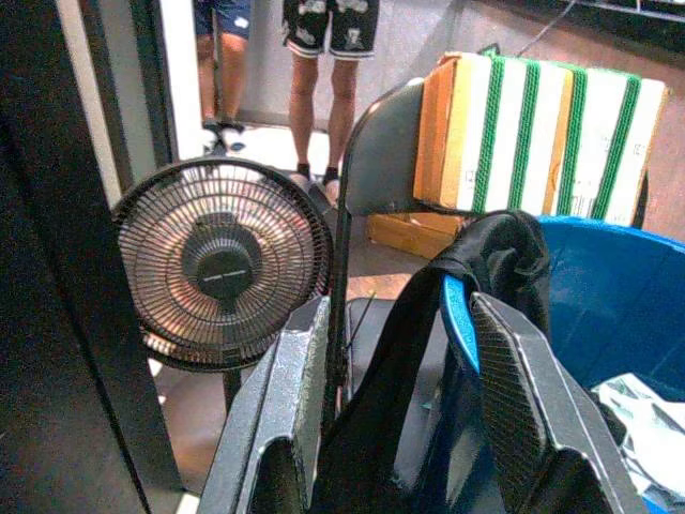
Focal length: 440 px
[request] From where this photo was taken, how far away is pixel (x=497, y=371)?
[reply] Maybe 9.0 cm.
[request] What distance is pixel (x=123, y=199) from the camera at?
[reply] That's 53.2 cm.
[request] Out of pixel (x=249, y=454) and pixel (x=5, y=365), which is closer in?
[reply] Pixel (x=249, y=454) is nearer the lens.
